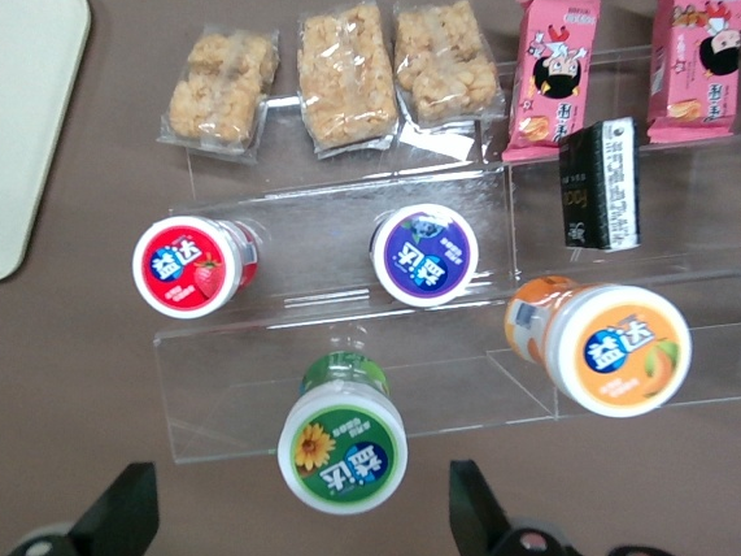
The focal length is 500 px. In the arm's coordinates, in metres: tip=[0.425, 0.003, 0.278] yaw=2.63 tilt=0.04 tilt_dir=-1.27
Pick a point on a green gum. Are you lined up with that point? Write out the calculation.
Green gum: pixel (344, 447)
Where the gripper would land: (319, 410)
Error right in the image ≈ 0.010 m
Error up in the image ≈ -0.016 m
Image right, in the arm's axes = (cos(yaw), sin(yaw)) = (cos(2.63), sin(2.63)) = (-0.872, 0.490)
Image up, in the arm's axes = (-sin(yaw), cos(yaw)) = (-0.490, -0.872)
Move = error right × image right + error up × image up = 0.010 × (-0.872, 0.490) + (-0.016) × (-0.490, -0.872) = (-0.001, 0.019) m
Target = tip + move = (0.425, 0.003) + (-0.001, 0.019) = (0.424, 0.022) m
Distance to move = √((-0.001)² + 0.019²) = 0.019 m
Lined up (within 0.02 m)? 0.019 < 0.02, so yes
